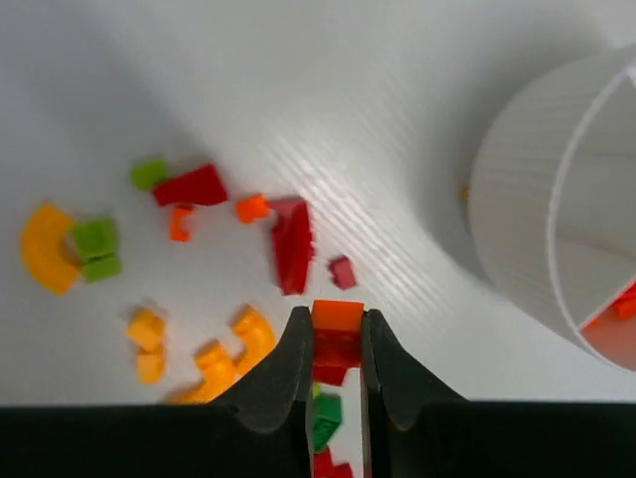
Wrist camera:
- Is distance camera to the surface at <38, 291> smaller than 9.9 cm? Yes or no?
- No.
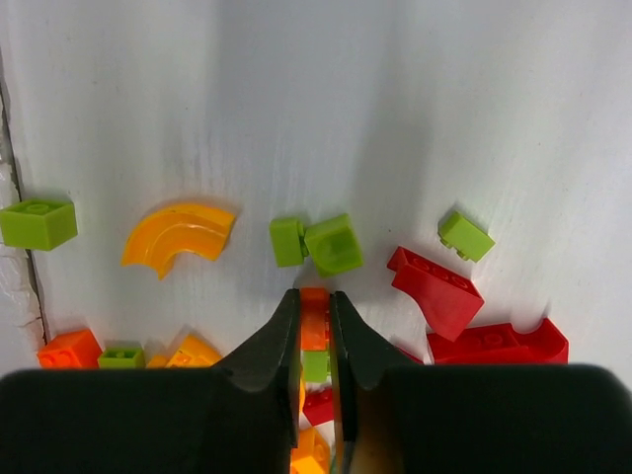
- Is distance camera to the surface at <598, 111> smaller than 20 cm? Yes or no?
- Yes.
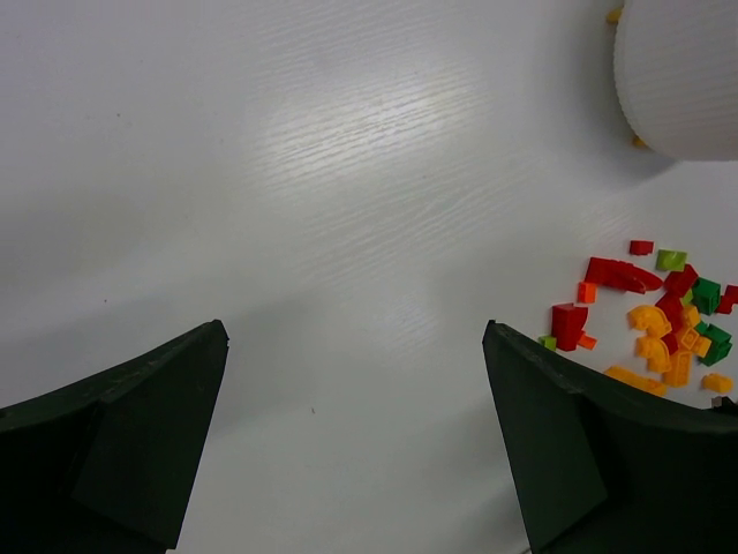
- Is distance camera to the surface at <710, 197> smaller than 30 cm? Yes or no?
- No.
